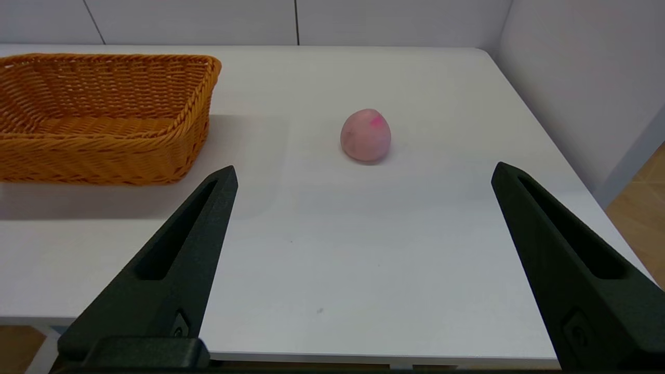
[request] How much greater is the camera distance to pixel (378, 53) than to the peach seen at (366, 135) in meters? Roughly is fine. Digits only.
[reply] 0.26
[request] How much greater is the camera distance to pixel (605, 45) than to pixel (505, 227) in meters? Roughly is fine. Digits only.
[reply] 0.06
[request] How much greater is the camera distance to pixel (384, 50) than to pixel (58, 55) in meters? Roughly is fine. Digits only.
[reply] 0.22
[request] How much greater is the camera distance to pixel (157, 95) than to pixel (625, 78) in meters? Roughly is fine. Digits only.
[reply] 0.09
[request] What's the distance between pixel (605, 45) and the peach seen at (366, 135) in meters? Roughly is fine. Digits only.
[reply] 0.29
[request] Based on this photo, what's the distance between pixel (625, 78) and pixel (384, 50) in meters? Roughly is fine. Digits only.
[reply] 0.39
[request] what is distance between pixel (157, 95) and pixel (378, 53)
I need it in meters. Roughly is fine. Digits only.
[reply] 0.40
